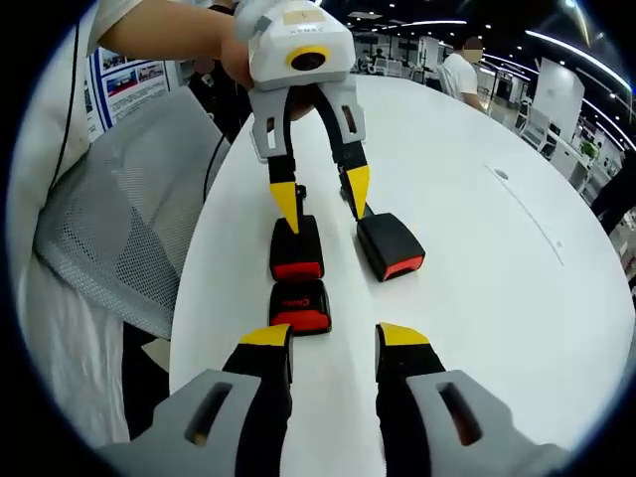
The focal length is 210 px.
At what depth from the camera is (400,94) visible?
0.722 metres

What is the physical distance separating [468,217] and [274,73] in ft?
1.027

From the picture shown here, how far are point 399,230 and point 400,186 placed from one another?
0.130 m

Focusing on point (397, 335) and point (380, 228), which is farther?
point (380, 228)

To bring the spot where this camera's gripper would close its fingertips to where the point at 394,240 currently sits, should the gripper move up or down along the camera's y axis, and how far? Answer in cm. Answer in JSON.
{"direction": "up", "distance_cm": 5.8}

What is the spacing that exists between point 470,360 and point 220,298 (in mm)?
263

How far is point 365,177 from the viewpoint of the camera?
18.2cm

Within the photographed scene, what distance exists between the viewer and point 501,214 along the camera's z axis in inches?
10.82

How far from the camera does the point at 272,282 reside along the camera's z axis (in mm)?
208

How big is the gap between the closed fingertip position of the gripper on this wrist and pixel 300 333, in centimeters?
4.9

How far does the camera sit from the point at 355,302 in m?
0.193

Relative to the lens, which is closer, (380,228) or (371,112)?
(380,228)

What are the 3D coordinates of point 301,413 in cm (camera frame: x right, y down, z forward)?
(-1.8, 14.3, 12.5)

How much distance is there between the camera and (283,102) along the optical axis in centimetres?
14.6

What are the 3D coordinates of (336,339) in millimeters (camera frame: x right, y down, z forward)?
(12, 90, 170)

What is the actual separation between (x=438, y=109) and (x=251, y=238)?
789mm

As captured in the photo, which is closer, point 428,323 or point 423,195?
point 428,323

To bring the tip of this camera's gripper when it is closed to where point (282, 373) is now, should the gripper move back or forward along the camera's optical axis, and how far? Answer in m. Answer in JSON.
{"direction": "back", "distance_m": 0.058}

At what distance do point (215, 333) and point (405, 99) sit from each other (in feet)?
3.001

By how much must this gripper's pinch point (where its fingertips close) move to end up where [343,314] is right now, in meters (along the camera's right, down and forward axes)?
(0.015, 0.010, 0.060)

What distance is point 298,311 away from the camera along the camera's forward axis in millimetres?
156

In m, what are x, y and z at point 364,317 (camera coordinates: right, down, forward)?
(0.038, 0.075, 0.183)

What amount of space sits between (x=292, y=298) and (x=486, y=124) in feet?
3.081

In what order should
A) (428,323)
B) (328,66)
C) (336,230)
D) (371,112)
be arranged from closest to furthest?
(328,66) → (428,323) → (336,230) → (371,112)

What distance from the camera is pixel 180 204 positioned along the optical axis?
27.6 cm

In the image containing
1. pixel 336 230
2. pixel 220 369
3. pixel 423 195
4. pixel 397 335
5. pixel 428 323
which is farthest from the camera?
pixel 423 195

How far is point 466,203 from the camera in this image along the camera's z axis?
0.946 ft
